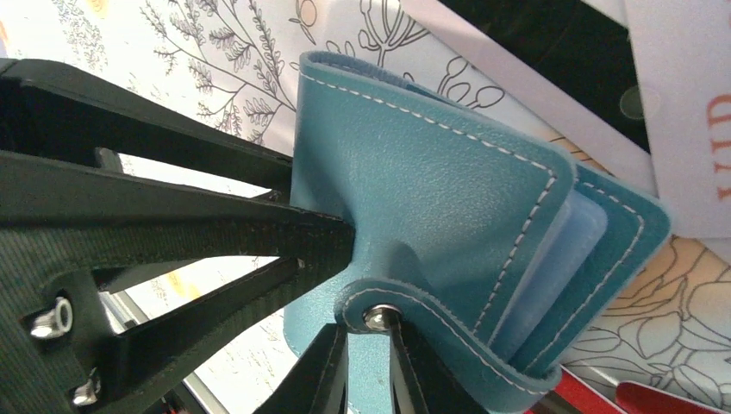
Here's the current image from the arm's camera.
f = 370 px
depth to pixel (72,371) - 6.9 centimetres
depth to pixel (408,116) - 7.3 centimetres
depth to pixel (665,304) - 6.8 centimetres
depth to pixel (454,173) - 7.1 centimetres
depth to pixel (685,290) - 6.5 centimetres
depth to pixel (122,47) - 19.6 centimetres
